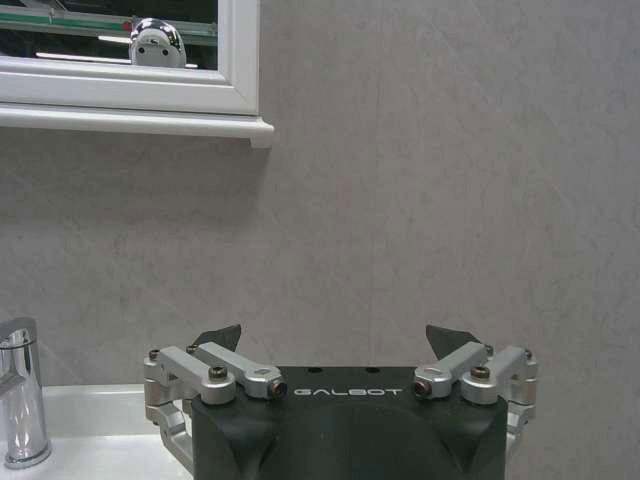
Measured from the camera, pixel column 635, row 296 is 67.1 centimeters away.
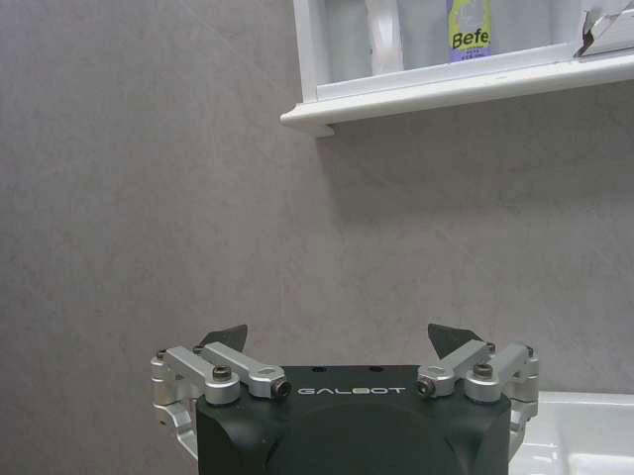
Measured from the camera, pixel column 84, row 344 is 72.1 centimeters away.
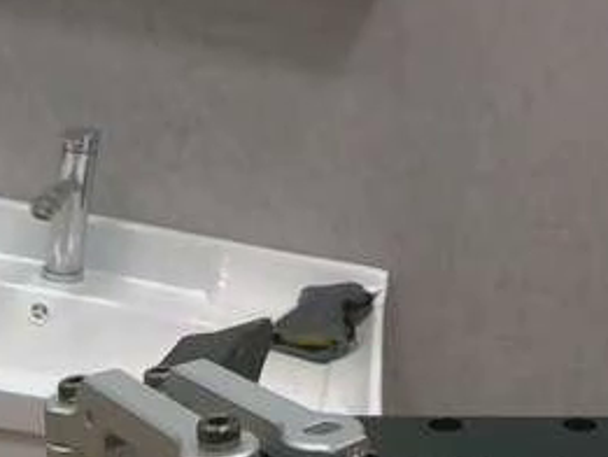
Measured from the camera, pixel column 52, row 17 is 118.7 centimeters away.
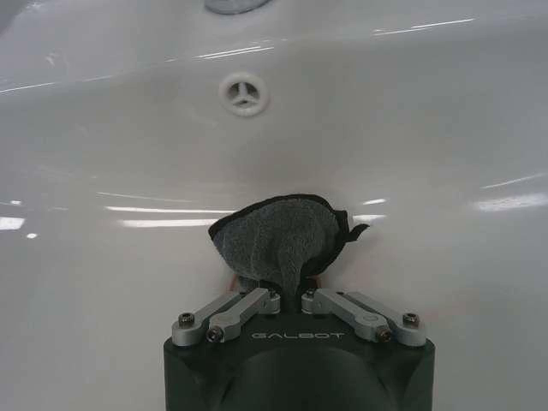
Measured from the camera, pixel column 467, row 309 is 20.8 centimeters away.
